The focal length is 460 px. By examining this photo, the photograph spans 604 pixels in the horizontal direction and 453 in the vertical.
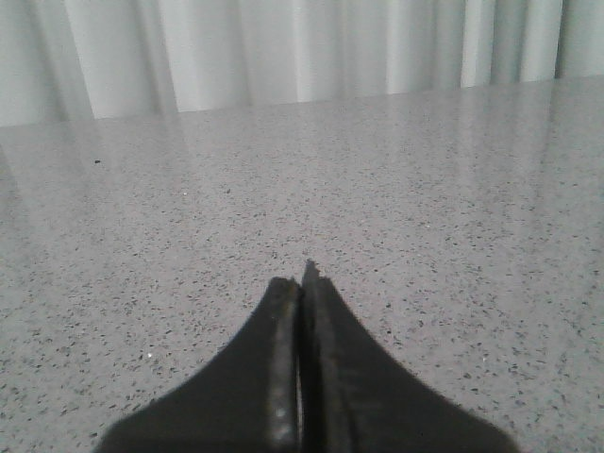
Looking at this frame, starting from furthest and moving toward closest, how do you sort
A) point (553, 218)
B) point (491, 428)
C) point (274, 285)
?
point (553, 218) → point (274, 285) → point (491, 428)

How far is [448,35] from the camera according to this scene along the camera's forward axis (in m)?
0.676

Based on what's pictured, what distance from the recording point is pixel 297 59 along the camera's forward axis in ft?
2.212

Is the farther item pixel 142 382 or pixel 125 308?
pixel 125 308

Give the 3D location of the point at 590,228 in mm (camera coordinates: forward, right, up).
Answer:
(293, 181, -15)

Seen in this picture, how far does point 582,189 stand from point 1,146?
0.657 m

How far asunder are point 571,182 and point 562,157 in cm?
5.7

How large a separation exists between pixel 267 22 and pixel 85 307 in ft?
1.679

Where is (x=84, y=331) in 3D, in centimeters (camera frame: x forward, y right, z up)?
(24.4, -11.4, -6.6)

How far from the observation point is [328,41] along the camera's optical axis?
0.669 m

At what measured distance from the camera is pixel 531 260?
26.7 centimetres

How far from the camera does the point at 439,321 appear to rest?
0.745 feet

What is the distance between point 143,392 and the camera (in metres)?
0.203

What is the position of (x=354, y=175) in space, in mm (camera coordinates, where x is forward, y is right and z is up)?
(412, 46, 27)

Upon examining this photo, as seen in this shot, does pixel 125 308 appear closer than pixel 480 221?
Yes

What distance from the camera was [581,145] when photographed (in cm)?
42.8

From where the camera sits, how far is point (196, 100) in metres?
0.689

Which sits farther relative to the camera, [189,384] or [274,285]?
[274,285]

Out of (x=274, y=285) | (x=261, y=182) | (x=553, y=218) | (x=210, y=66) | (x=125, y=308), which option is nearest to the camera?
(x=274, y=285)

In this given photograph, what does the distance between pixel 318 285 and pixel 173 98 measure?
653 millimetres

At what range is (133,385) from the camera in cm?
20.7

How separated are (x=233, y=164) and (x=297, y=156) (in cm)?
6.6

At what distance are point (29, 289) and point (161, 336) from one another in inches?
4.34
